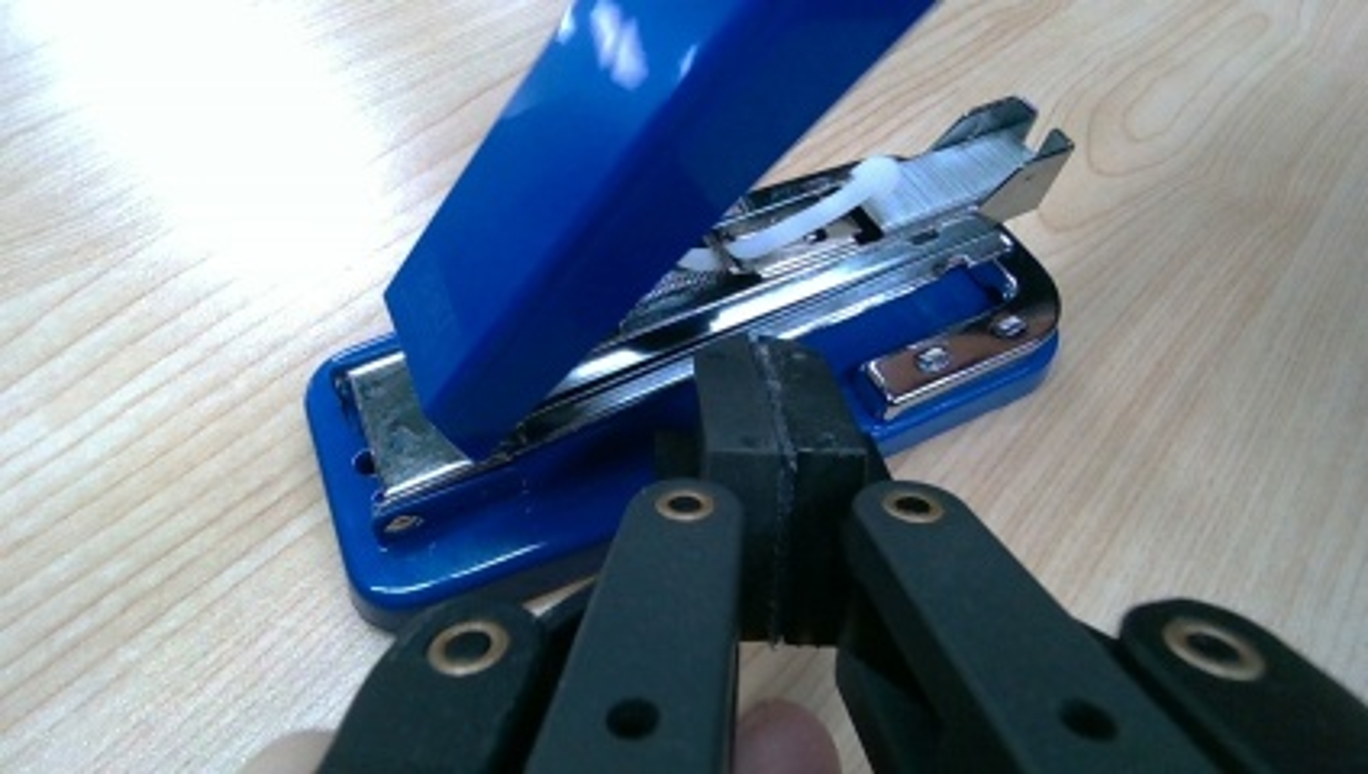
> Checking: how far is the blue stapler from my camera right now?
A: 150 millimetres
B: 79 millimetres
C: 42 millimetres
B
